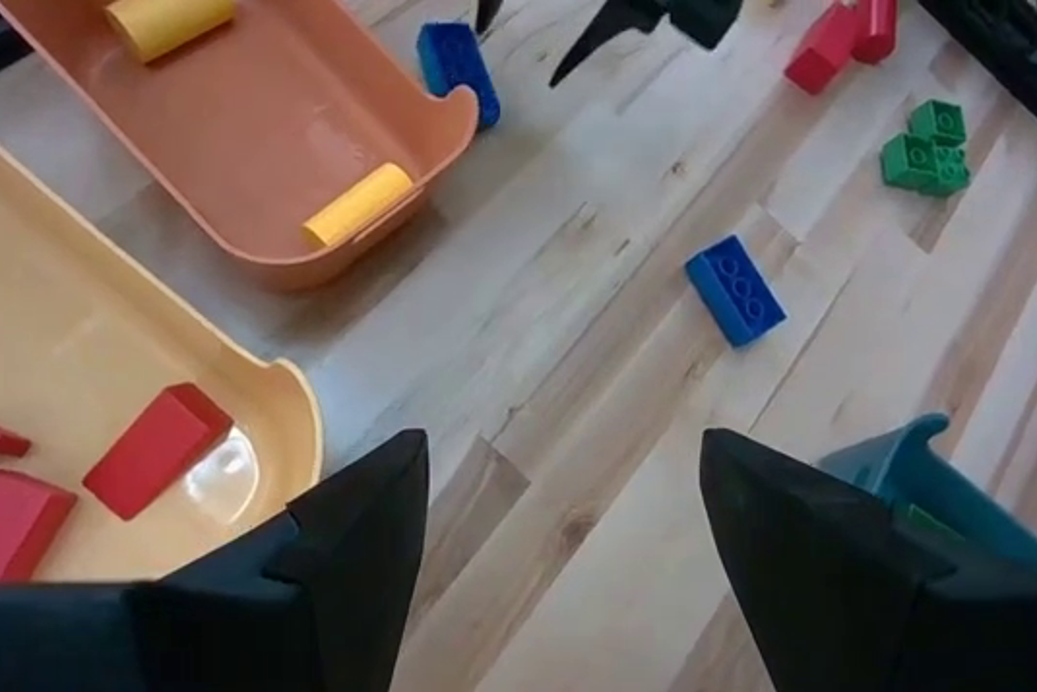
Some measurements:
* **the blue block at (722, 270) length:** 6.4 centimetres
* **the blue block at (722, 270) depth estimate:** 39.5 centimetres
* **object width the blue block at (722, 270):** 3.9 centimetres
* **point-to-point distance the yellow block at (326, 221)–the teal plastic bin at (869, 462):** 31.6 centimetres
